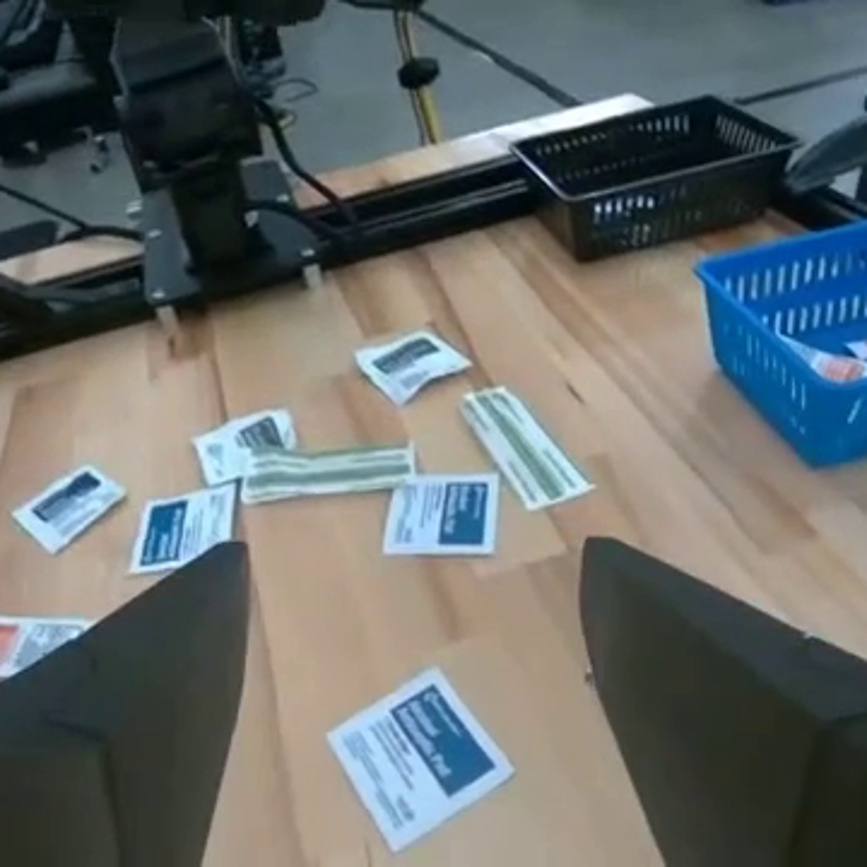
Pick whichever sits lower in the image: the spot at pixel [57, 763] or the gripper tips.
the spot at pixel [57, 763]
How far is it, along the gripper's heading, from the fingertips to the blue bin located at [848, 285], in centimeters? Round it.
30 cm
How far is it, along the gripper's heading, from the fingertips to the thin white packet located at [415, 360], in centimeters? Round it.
35 cm
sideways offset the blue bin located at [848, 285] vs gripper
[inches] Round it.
10 in right
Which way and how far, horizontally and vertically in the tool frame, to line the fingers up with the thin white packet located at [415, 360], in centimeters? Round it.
3 cm right and 6 cm down
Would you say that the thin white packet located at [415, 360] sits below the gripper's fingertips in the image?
no
